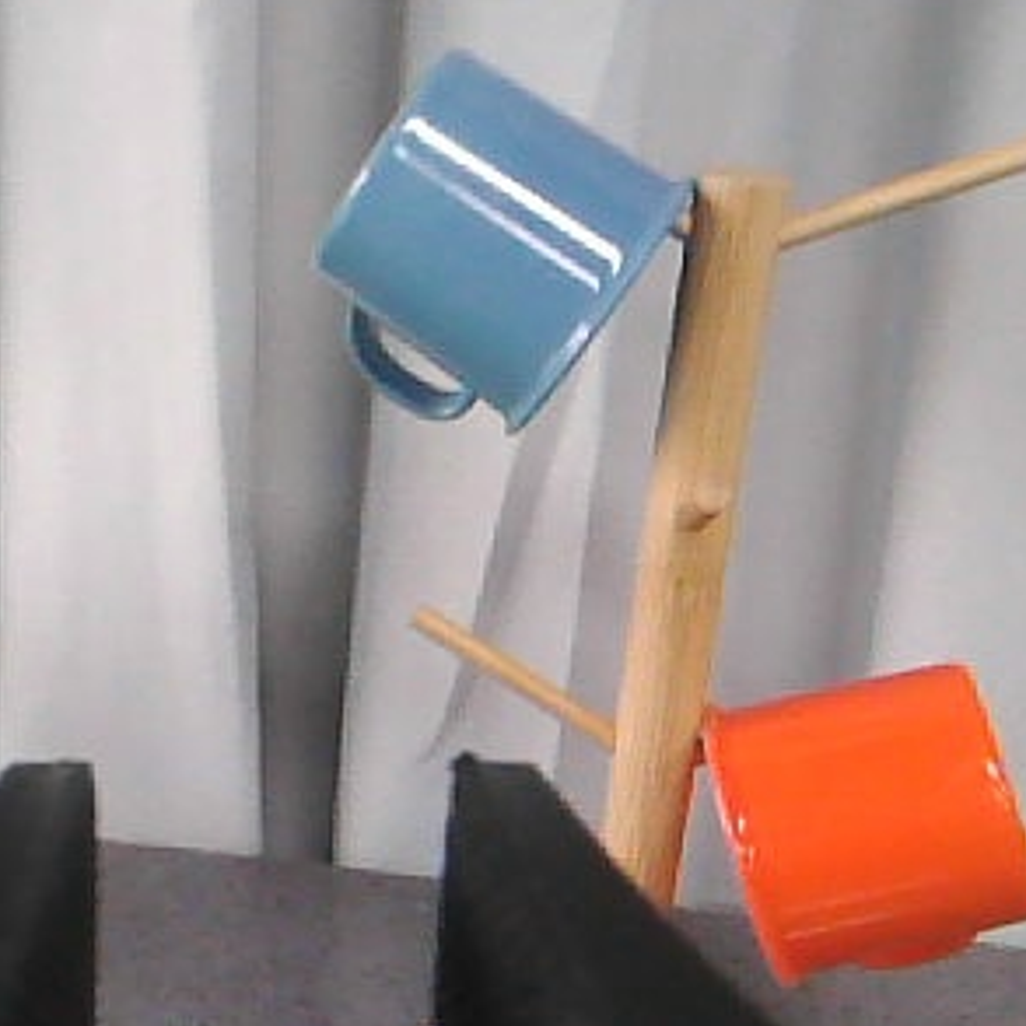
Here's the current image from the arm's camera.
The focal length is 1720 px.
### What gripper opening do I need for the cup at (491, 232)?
6.7 cm.

